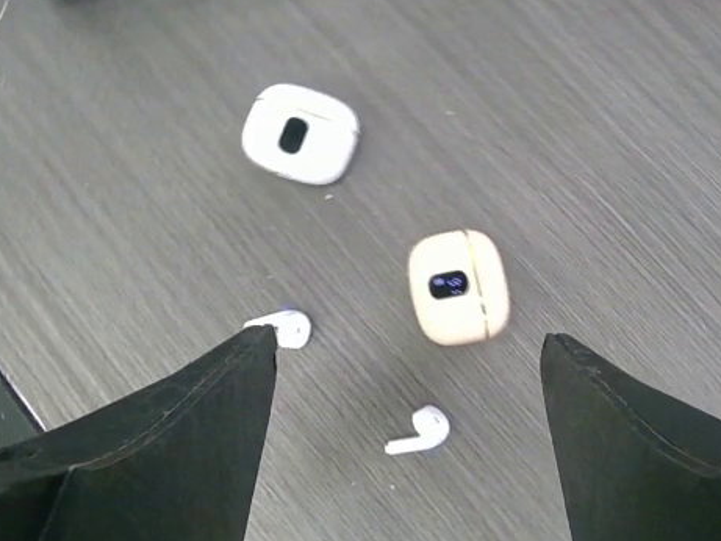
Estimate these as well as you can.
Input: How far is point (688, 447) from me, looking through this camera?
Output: The distance between the lens and point (688, 447) is 7.1 centimetres.
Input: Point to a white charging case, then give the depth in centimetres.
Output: (301, 133), 29.3 centimetres
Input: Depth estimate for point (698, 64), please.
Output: The camera is separated from point (698, 64) by 31.9 centimetres.
